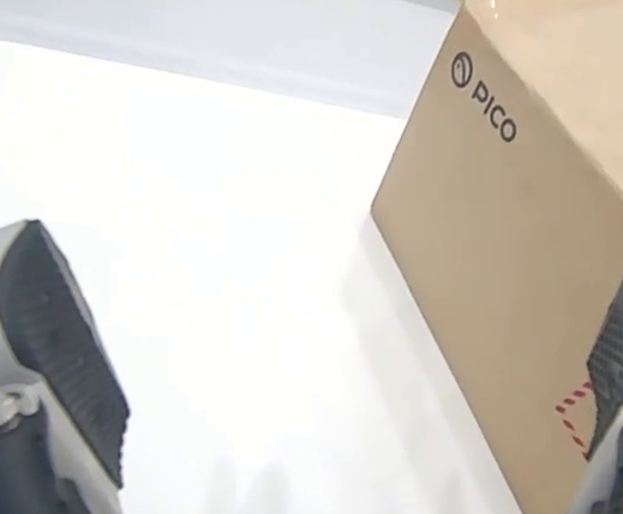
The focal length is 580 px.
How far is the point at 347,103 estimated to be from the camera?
1.625m

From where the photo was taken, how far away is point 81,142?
38.8cm

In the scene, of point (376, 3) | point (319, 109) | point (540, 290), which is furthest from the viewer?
point (376, 3)

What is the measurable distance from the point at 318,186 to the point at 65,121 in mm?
182

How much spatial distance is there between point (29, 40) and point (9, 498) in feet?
5.348

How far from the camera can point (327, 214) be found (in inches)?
15.91

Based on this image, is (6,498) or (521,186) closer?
(6,498)

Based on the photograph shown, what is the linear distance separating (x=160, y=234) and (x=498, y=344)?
210 millimetres

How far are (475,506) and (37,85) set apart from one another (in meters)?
0.396

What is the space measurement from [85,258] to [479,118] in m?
0.232

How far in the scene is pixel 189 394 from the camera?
300mm

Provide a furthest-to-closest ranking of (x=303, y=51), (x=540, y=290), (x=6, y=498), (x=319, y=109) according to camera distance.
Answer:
(x=303, y=51), (x=319, y=109), (x=540, y=290), (x=6, y=498)

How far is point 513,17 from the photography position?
0.282 metres

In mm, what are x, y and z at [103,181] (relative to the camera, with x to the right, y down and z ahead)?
(-134, -49, 373)

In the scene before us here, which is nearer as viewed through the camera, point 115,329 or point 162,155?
point 115,329

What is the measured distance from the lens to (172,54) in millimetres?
1557

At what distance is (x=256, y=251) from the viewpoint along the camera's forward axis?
369 mm

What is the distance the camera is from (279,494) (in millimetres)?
280

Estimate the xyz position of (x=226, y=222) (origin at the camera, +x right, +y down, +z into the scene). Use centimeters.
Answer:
(-5.5, -2.3, 37.8)

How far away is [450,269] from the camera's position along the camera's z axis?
1.085ft

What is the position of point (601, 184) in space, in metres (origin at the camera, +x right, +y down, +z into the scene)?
(0.118, -0.029, 0.227)

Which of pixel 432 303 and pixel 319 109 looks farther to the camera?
pixel 319 109
